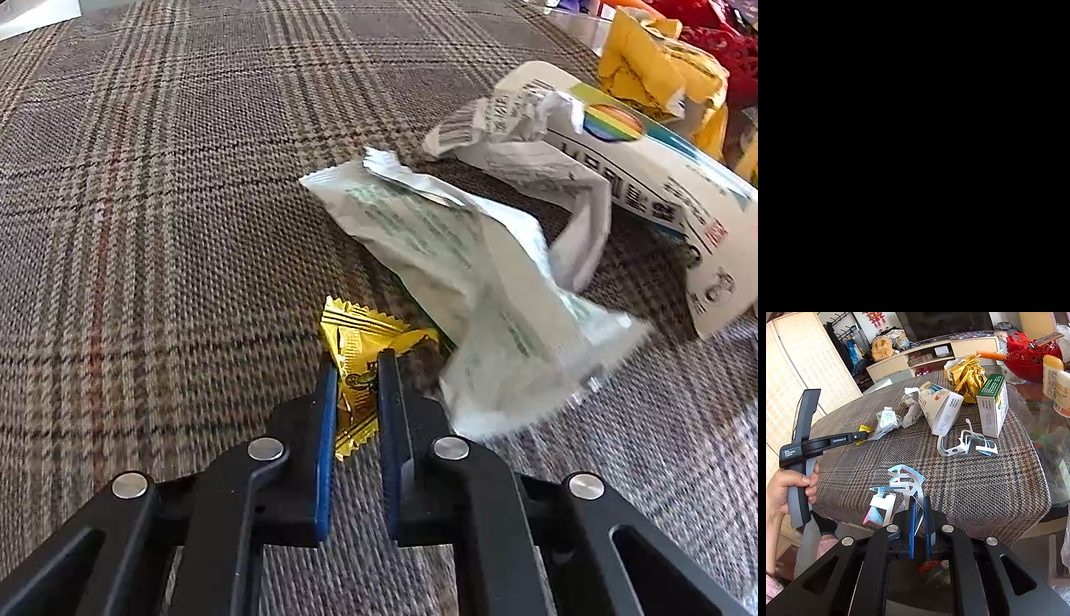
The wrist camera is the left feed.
Which one is more distant from the lens: the surface at (268, 19) or the yellow wrapper at (359, 352)?
The surface at (268, 19) lies farther out.

What is the distance between the camera and the checked cloth at (74, 223) (inches)? A rough figure will do.
Its depth is about 6 inches.

Does the gap between the lens and the long white carton at (666, 180) exceed 3 inches?
Yes.

dist the checked cloth at (74, 223) to the yellow wrapper at (359, 352) (inches)? A rough figure will do.
Straight line: 6 inches.

Can you tell if the crumpled white packet at (466, 281) is closer to the camera than the surface at (674, 240)?
Yes.

Compare the surface at (495, 369) with the surface at (243, 0): which one is closer to the camera?
The surface at (495, 369) is nearer.

Measure how far the long white carton at (666, 180) and the crumpled white packet at (466, 281) are from each other. Report lengths in inches. A rough figure will do.
Approximately 4 inches.

